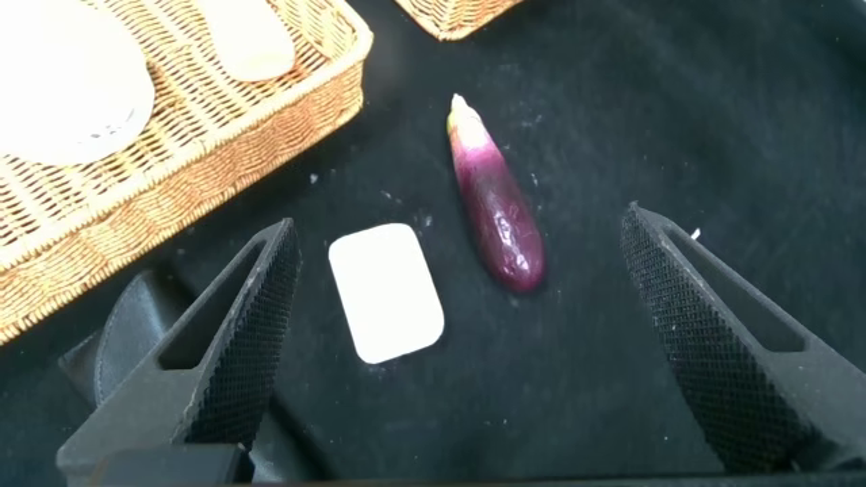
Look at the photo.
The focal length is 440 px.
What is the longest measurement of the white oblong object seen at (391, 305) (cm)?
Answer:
Around 8.6 cm
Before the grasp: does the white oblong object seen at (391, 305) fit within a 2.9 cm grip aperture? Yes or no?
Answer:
No
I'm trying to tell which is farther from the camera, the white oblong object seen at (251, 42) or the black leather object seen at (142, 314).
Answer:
The white oblong object
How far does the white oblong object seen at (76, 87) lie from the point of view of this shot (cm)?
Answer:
Around 26.9 cm
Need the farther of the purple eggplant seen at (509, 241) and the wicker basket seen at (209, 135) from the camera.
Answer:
The purple eggplant
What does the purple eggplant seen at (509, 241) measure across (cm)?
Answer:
Around 4.0 cm
